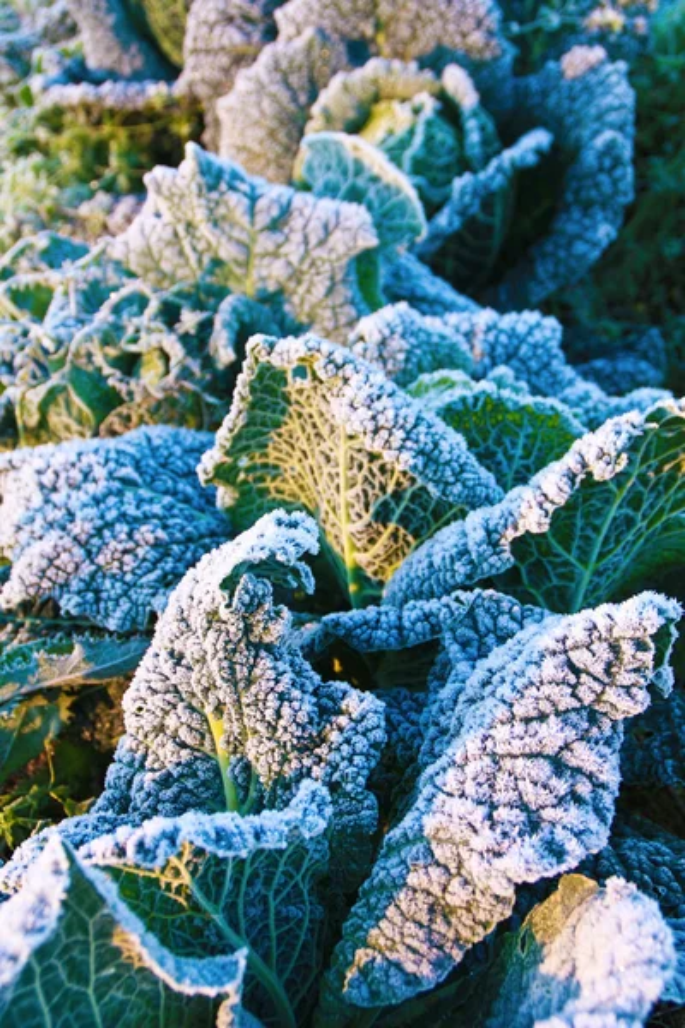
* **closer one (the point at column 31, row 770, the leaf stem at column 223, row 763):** The leaf stem at column 223, row 763.
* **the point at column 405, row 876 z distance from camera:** 57.9 centimetres.
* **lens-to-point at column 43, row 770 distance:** 78.5 centimetres.
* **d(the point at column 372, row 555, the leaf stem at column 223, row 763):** 15.6 centimetres.
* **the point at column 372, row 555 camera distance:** 73.9 centimetres.
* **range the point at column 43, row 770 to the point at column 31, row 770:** 0.8 centimetres.
